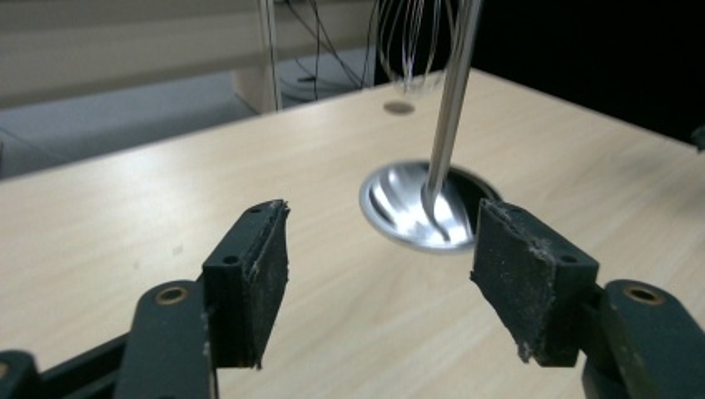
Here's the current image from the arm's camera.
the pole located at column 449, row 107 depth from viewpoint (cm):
29.8
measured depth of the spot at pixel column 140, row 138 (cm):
148.9
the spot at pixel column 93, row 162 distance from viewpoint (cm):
39.8
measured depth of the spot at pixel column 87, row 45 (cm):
110.5
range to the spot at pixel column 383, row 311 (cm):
25.5
